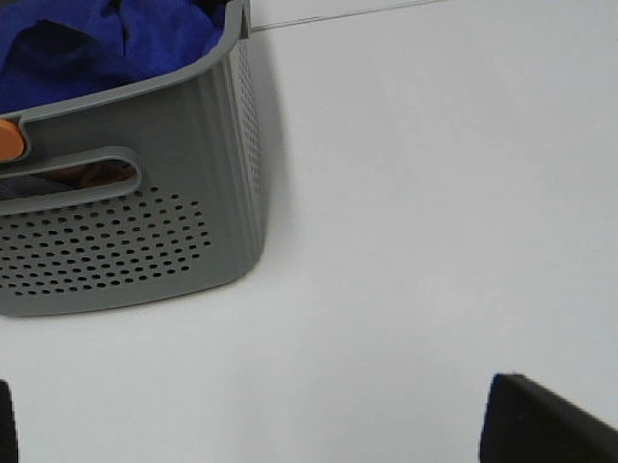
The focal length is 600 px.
Question: To land on the royal-blue towel seen at <94, 47>, should the grey perforated basket seen at <108, 242> move up or down on screen?
A) down B) up
Answer: B) up

Question: Need to move the gripper toward the royal-blue towel seen at <94, 47> — which way sideways should it go?
A) right B) left
Answer: B) left

Question: From the grey perforated basket seen at <108, 242>, is the gripper toward the left or right edge of the image?
A) right B) left
Answer: A) right

